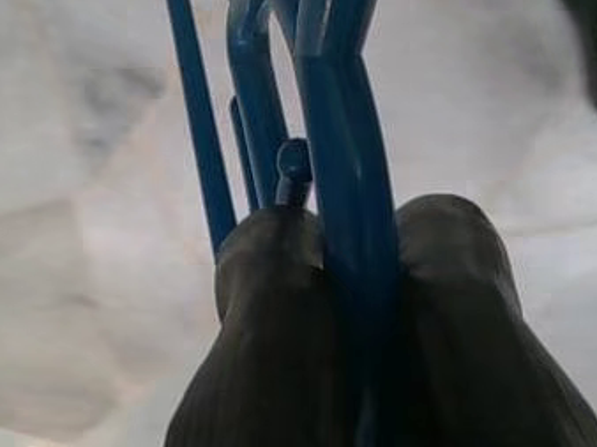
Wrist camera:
Tell me: point x=493, y=105 or point x=98, y=407, which is nearer the camera?
point x=493, y=105
Give an estimate of the distance between point x=53, y=129 and point x=110, y=172. Round it.
6 cm
Quick one: depth of point x=45, y=129? Round it.
63 cm
How far from point x=154, y=244 is point x=493, y=105? Round it.
32 cm
Give the depth of point x=154, y=244 relative to the camera. Round it.
64 cm
Say how far point x=45, y=129 is from point x=463, y=315. Round it.
62 cm
What is the distance between the camera and point x=53, y=129? Round it.
63 cm
Depth estimate for point x=110, y=172, please. Round it.
63 cm
